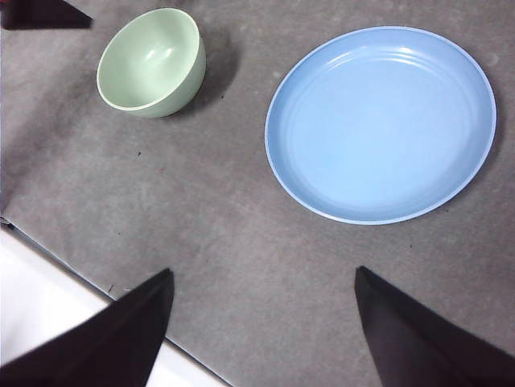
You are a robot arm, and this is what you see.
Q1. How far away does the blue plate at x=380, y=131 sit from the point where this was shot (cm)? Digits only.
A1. 34.7

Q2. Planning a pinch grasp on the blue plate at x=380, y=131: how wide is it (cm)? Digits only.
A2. 19.8

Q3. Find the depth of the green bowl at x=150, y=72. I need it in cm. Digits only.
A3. 47.3

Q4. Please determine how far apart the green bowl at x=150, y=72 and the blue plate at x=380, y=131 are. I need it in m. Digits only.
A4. 0.303

